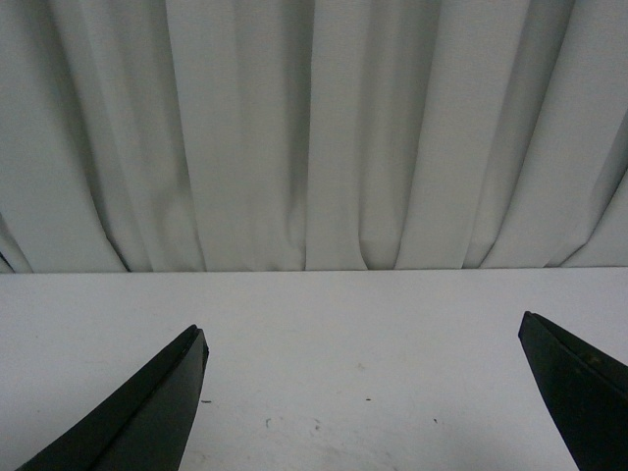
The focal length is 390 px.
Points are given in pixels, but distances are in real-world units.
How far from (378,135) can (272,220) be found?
6.79 inches

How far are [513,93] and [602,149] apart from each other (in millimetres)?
120

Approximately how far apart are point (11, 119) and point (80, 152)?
2.85 inches

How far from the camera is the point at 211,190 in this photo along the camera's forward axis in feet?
1.560

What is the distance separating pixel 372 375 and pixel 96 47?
1.412 feet

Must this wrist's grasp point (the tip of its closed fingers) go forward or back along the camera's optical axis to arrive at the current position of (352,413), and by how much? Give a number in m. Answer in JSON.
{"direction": "forward", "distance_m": 0.272}

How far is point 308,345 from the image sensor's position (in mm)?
450

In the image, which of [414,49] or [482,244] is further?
[482,244]

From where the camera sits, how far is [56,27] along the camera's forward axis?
0.409m

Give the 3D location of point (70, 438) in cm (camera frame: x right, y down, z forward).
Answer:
(-4.3, 3.5, 6.9)

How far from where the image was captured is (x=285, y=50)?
0.395m

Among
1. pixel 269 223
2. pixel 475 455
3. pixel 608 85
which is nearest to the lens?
pixel 475 455

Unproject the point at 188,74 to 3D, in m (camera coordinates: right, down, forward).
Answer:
(-0.127, -0.168, 0.392)

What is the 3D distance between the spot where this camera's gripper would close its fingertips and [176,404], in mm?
43

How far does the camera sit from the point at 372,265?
1.873 feet

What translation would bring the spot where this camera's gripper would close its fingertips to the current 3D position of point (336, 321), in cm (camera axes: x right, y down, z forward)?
(1.9, 7.8, 38.4)

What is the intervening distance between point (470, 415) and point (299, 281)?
0.274 m

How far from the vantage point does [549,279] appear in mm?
552

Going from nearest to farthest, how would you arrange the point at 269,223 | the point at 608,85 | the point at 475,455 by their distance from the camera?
1. the point at 475,455
2. the point at 608,85
3. the point at 269,223

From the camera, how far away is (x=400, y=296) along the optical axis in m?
0.524

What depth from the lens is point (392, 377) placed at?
0.409 meters

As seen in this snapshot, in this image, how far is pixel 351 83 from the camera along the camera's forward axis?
15.49 inches

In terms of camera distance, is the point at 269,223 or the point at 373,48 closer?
the point at 373,48

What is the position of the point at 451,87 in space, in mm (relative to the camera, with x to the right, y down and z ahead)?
(141, -156, 397)

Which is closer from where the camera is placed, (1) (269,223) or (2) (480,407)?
(2) (480,407)

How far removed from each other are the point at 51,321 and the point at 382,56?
1.661 ft

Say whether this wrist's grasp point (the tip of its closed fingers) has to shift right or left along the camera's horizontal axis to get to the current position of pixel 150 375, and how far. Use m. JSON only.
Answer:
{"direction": "left", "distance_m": 0.043}
